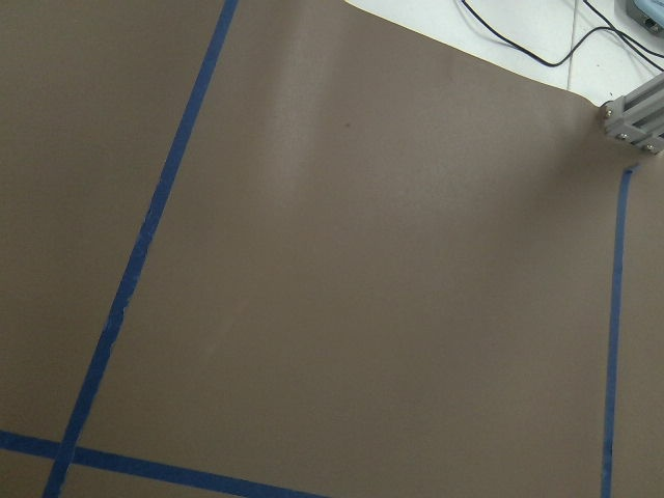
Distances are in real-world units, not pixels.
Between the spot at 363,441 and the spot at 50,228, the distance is 260 mm.
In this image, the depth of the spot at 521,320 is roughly 402 mm.
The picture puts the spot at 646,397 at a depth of 417 mm.
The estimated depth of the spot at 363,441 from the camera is 343 mm.
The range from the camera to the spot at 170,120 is 363 mm.
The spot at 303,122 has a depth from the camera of 392 mm.
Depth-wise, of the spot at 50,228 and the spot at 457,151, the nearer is the spot at 50,228.
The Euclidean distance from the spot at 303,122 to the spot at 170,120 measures 102 mm.
